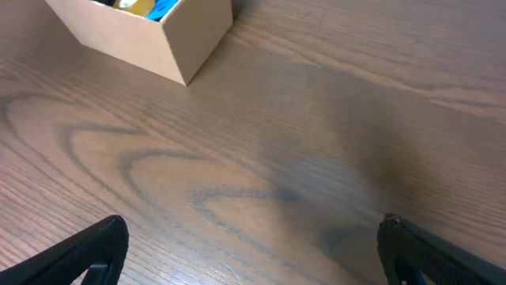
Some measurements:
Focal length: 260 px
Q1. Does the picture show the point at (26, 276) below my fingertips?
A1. yes

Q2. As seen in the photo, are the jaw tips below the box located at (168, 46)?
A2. yes

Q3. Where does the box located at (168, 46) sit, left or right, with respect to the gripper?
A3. left

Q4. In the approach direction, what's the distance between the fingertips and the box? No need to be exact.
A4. 220 mm

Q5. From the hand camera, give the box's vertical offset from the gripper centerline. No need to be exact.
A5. up: 50 mm

